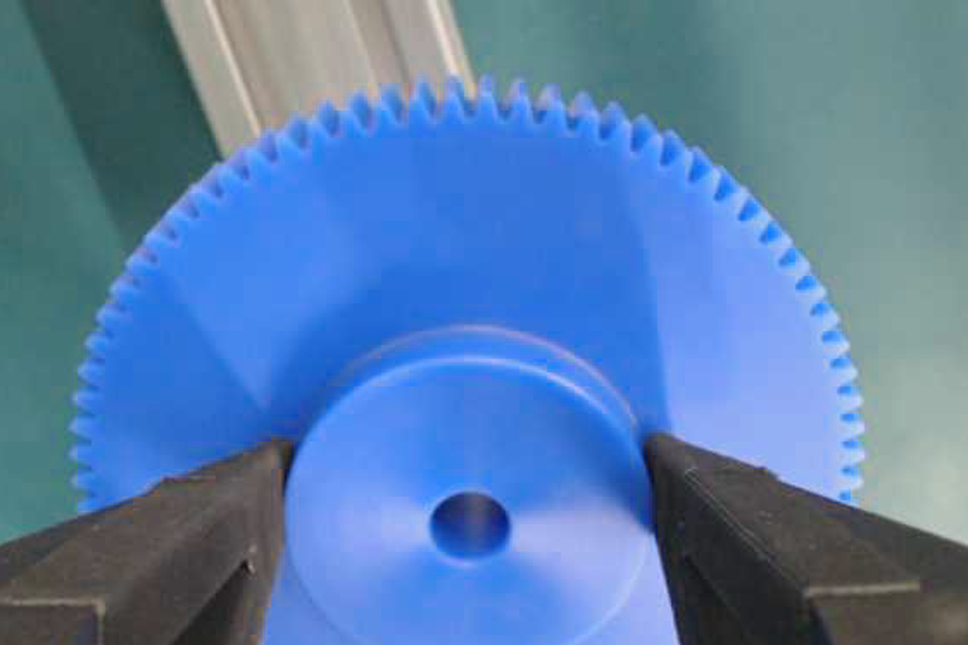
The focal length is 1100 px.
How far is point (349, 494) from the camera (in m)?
0.15
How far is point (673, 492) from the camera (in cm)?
14.1
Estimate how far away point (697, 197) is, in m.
0.15
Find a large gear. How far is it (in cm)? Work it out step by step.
Position in the image: (463, 294)
Opposite edges: (282, 571), (758, 206)
Size in pixels = sqrt((758 - 282)^2 + (571 - 206)^2) = 600 px
True size ≈ 8.8 cm
Depth = focal length * true size / size in pixels = 1100 * 8.8 / 600 = 16.1 cm
